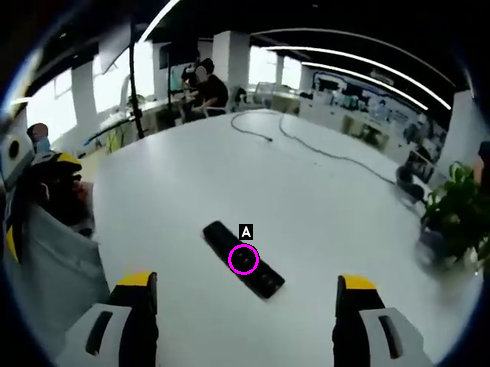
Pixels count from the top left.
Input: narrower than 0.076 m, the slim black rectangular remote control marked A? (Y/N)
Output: Y.
